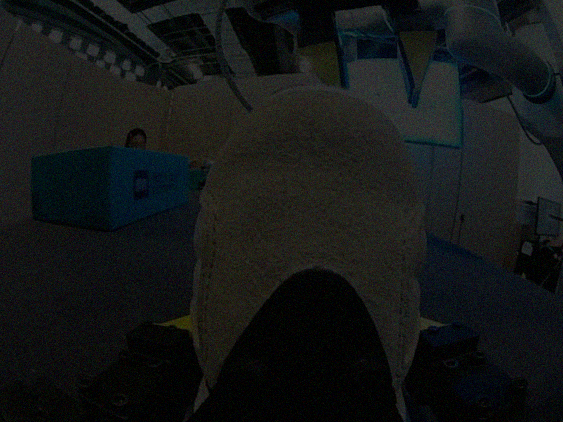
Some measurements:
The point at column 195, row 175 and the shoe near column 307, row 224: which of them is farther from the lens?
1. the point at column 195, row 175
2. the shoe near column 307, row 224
1.

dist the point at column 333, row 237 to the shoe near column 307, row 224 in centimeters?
0.7 cm

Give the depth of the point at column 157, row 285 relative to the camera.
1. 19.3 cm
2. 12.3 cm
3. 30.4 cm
1.

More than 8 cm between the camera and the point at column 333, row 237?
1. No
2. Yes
1.

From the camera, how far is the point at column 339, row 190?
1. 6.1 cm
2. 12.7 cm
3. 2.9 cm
1.

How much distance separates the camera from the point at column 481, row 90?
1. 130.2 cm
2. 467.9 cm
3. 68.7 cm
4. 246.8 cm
4.

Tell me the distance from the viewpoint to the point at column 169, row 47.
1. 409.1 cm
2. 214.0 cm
1.

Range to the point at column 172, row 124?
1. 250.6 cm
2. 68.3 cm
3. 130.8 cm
1.

